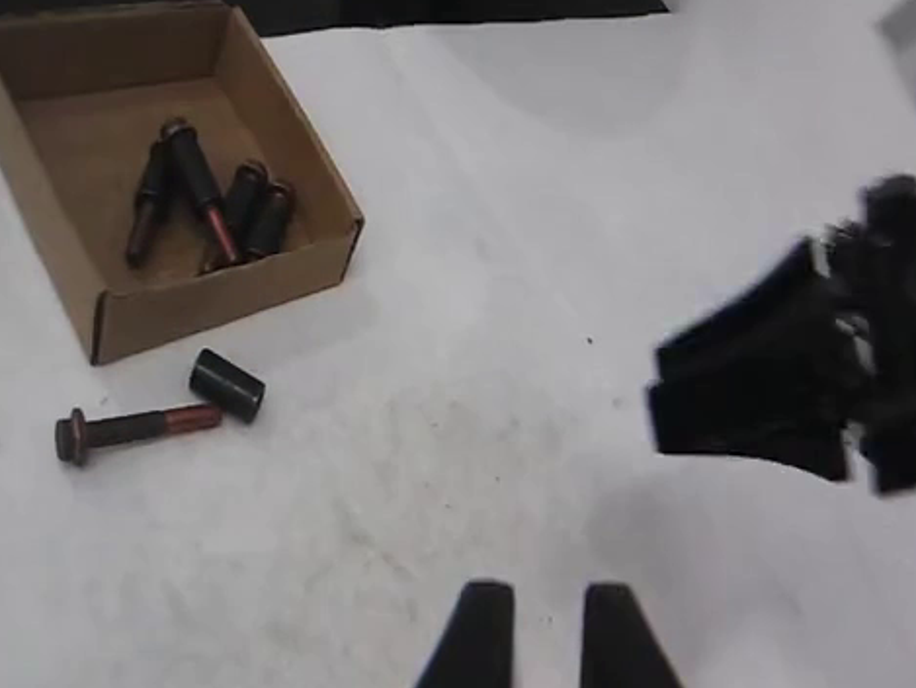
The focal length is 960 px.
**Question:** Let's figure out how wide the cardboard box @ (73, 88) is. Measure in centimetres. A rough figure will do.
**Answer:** roughly 15 cm

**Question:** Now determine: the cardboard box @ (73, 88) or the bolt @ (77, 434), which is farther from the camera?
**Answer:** the cardboard box

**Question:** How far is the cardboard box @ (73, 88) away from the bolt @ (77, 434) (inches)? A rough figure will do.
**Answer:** roughly 8 in

